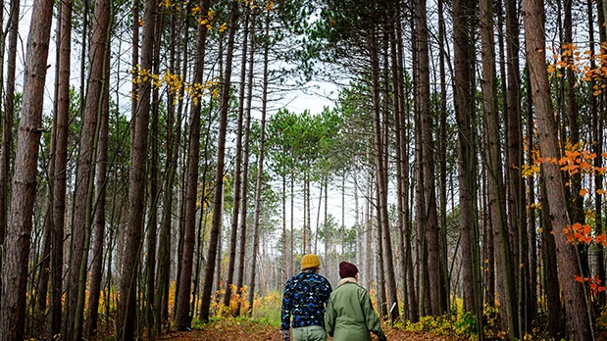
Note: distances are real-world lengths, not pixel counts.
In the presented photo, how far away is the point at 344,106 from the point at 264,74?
4.27 metres

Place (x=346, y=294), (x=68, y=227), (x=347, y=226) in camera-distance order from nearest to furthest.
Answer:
(x=346, y=294)
(x=68, y=227)
(x=347, y=226)

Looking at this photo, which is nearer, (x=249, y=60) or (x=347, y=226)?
(x=249, y=60)

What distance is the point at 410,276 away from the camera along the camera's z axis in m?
16.4

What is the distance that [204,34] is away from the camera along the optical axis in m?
13.5

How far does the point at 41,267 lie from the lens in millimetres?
10015

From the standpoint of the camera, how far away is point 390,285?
61.6 feet

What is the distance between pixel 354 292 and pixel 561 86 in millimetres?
8609

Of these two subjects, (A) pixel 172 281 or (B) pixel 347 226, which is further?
(B) pixel 347 226

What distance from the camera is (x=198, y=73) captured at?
1364 cm

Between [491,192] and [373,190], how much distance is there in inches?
839

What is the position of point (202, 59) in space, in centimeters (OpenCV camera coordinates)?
(-234, -258, 1353)

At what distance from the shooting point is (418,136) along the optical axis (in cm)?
1531

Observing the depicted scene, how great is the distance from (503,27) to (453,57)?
217cm

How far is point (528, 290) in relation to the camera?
423 inches

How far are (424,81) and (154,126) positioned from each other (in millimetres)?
7467

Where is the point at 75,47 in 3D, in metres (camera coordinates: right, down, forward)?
(-5.51, -2.97, 14.05)

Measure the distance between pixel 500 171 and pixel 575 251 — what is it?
289 centimetres

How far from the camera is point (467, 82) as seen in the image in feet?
38.2

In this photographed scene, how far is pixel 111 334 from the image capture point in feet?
39.0

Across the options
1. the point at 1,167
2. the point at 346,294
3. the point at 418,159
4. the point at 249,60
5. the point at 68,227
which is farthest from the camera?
the point at 68,227

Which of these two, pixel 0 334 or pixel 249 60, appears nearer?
pixel 0 334

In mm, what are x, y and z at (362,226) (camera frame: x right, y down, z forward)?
(5498, 5243, 55264)
